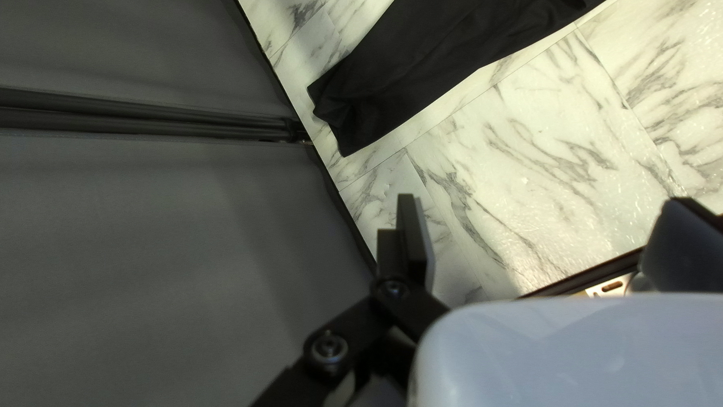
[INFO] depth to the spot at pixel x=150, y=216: 0.48 m
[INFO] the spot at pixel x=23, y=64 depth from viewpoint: 0.45 m
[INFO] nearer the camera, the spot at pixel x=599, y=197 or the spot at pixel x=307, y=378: The spot at pixel x=307, y=378
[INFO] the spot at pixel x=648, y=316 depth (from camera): 0.07 m
